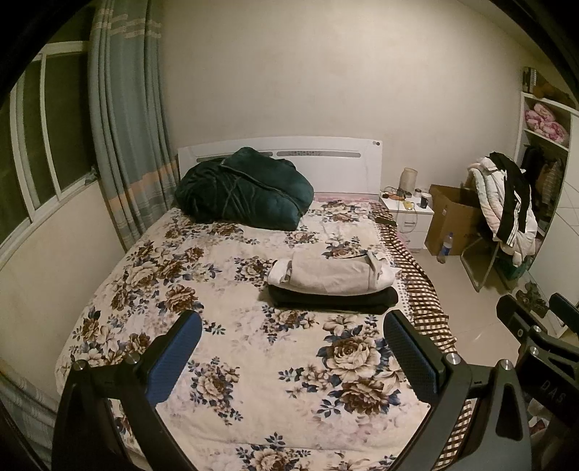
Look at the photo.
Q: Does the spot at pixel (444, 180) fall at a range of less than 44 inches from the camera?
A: No.
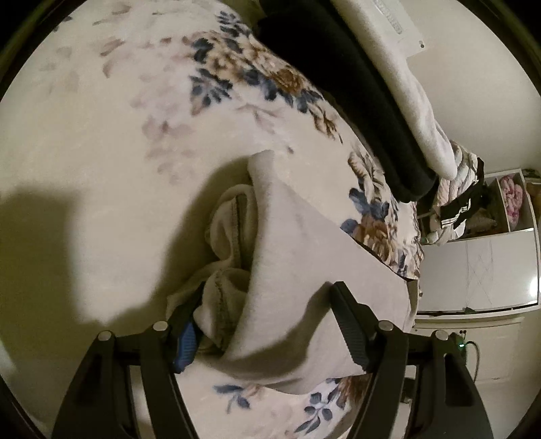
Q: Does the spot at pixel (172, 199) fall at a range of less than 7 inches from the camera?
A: Yes.
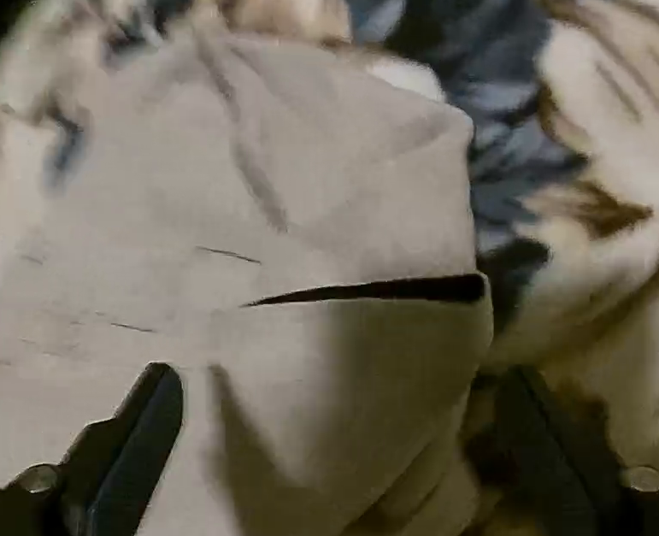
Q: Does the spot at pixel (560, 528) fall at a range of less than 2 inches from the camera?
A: No.
